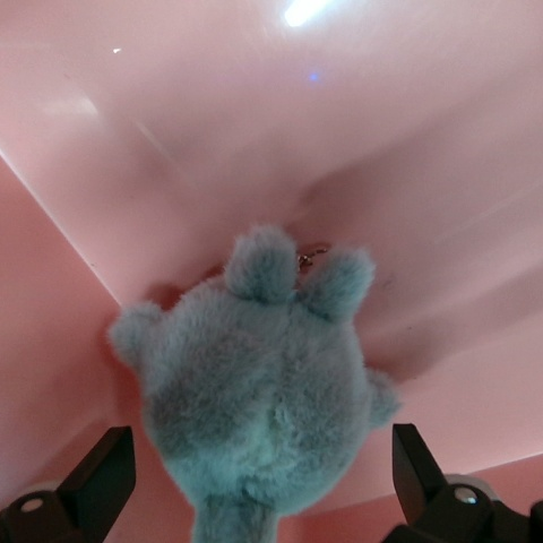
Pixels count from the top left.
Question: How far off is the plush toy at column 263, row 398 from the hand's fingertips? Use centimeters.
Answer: around 3.3 centimeters

